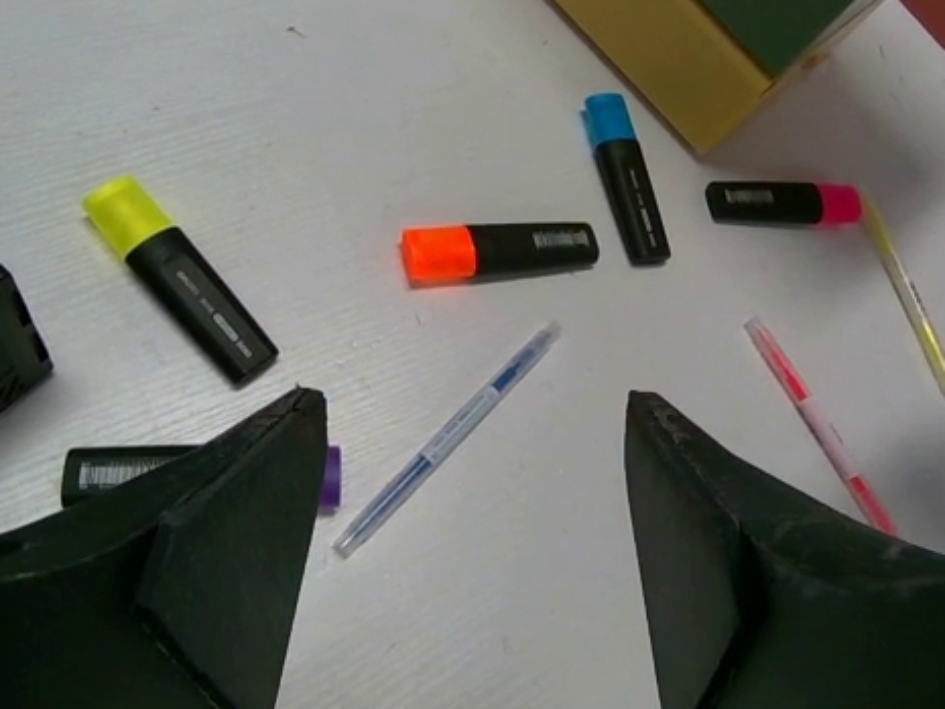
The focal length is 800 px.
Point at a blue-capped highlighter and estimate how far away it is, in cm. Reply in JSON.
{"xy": [618, 153], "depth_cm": 45.3}
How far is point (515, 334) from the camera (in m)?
0.403
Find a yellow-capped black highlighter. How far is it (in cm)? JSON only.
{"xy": [131, 220], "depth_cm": 34.4}
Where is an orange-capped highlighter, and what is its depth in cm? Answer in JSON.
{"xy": [442, 254], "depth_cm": 38.9}
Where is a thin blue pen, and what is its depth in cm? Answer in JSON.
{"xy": [468, 417], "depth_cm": 37.4}
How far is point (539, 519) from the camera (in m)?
0.369
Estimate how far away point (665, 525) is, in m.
0.110
